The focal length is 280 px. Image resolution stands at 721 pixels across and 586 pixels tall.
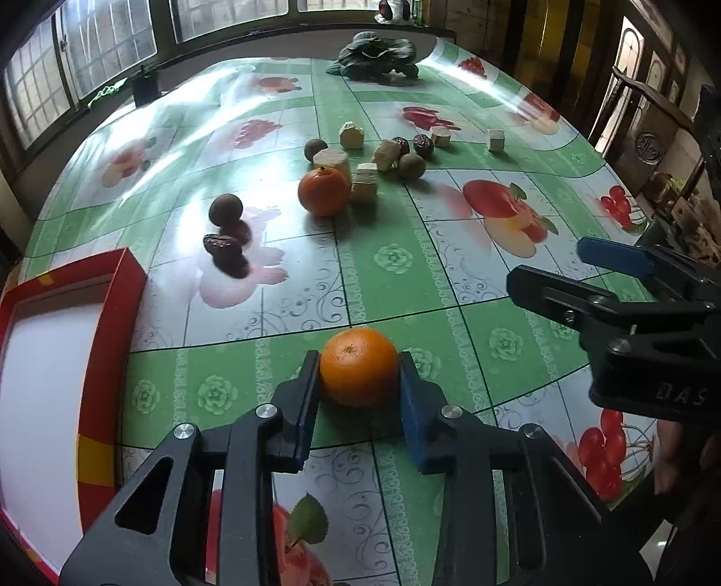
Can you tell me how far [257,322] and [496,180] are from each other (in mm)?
236

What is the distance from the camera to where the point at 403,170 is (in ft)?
0.671

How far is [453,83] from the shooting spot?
16.00 inches

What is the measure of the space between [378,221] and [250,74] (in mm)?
470

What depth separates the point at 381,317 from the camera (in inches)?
5.76

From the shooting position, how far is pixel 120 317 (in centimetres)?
12.6

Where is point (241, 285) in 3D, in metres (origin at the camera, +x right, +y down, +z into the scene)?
(-0.069, -0.006, 0.157)

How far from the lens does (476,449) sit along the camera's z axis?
0.201 feet

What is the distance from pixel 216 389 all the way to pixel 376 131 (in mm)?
285

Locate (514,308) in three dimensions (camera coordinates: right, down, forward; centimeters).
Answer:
(9.5, 0.8, 14.9)

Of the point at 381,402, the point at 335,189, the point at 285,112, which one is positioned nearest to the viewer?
the point at 381,402

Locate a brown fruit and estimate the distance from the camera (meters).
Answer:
(226, 209), 0.171 meters

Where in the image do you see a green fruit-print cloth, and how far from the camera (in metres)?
(383, 288), 0.156 metres

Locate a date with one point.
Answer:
[223, 245]

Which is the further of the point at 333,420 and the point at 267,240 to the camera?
the point at 267,240

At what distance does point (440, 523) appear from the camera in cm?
8.8

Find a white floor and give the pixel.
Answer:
[51, 376]

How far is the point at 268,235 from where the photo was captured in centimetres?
18.0

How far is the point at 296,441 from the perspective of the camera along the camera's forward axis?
0.071 metres

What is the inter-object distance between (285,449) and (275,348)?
0.238 ft

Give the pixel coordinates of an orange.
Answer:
(359, 366)

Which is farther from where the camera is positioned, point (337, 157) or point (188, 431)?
point (337, 157)
